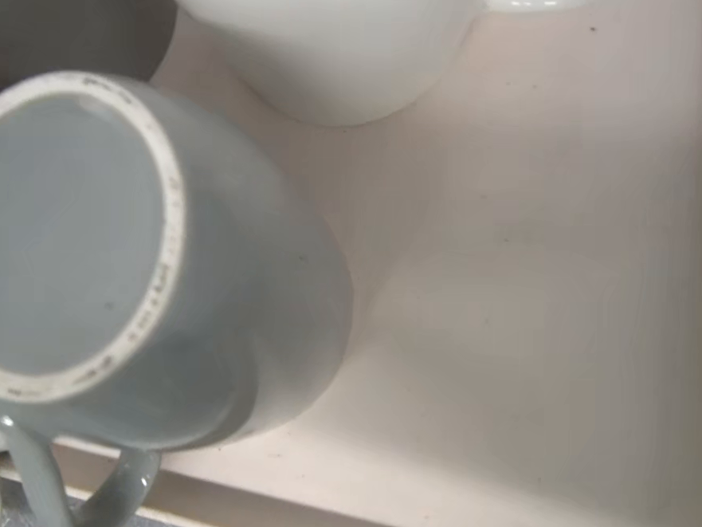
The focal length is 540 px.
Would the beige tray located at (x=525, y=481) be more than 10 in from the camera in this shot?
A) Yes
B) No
B
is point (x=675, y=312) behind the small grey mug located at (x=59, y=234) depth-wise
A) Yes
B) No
A
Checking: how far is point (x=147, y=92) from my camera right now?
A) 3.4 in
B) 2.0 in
A
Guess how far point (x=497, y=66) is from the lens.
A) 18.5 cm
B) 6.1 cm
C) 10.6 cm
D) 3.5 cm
A
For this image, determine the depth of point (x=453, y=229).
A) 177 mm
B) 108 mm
A
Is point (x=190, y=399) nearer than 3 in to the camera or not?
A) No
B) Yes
A
